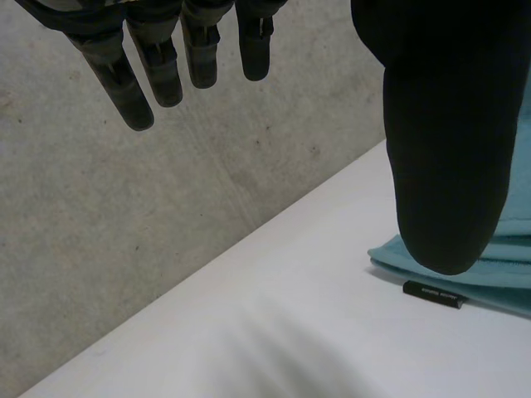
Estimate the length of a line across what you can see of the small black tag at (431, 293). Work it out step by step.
Physical size ≈ 5.2 cm
Edge pixels: (403, 285), (462, 303)
Apparent size = √((462 - 403)² + (303 - 285)²) = 62 px
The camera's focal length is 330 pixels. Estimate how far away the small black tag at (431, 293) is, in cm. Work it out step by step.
Depth = focal length · physical size / apparent size = 330 · 5.2 / 62 = 27.7 cm
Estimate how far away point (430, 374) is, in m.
0.224
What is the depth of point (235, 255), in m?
0.602
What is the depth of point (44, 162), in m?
0.529
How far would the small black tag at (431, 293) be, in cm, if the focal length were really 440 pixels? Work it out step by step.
Depth = focal length · physical size / apparent size = 440 · 5.2 / 62 = 36.9 cm
